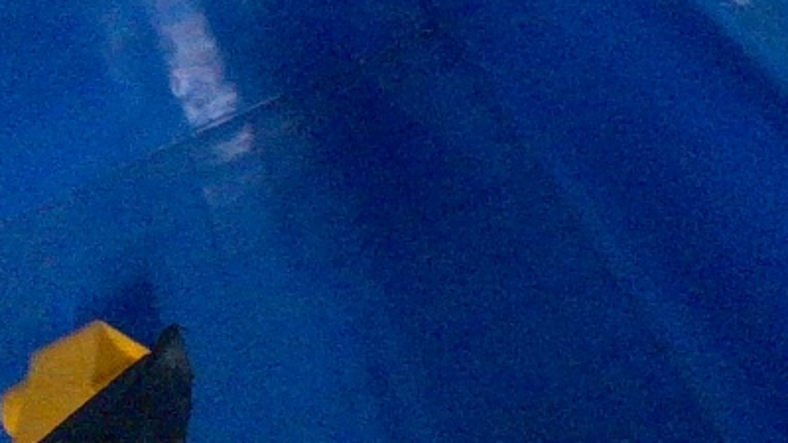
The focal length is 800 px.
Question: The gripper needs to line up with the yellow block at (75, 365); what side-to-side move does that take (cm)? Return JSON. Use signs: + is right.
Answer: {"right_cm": -15.4}

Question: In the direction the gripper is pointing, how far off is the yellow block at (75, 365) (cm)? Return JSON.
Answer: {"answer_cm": 16.6}

